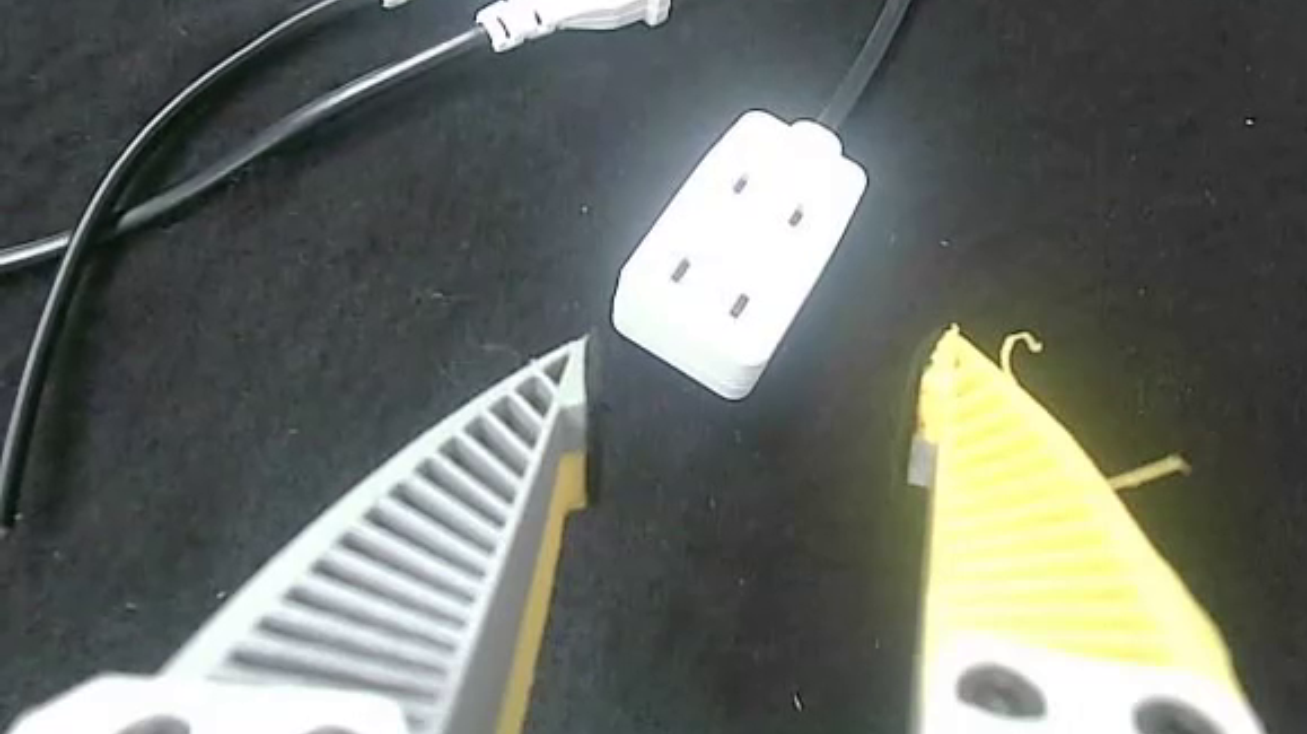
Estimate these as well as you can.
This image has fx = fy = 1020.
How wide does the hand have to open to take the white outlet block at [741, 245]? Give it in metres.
0.029

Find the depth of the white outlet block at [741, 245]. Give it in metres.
0.180

